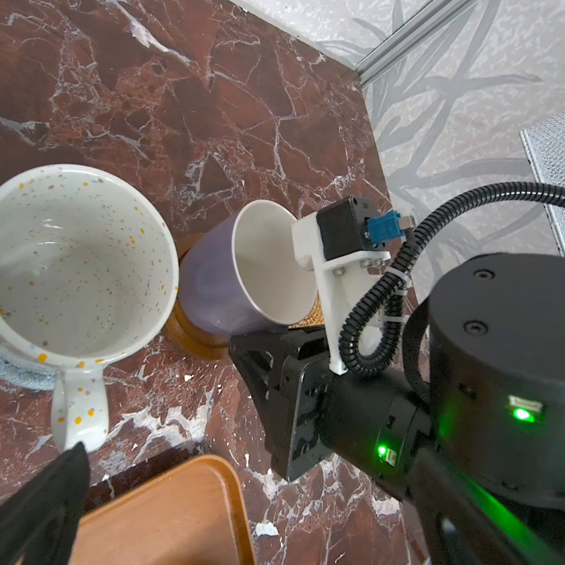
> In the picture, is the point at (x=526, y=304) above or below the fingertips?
The point at (x=526, y=304) appears above the fingertips in the picture.
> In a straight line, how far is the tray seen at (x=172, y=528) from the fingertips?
Looks like 201 mm.
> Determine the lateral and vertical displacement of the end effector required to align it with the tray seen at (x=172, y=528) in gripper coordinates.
Move the gripper 54 mm left and 175 mm down.
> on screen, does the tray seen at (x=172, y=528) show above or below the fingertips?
In the 2D image, the tray seen at (x=172, y=528) is below the fingertips.
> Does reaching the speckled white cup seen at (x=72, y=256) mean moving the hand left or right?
Left, as far as I can tell.
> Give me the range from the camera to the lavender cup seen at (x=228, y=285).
218 mm, roughly.
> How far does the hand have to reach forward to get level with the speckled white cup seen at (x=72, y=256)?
Around 159 mm forward.
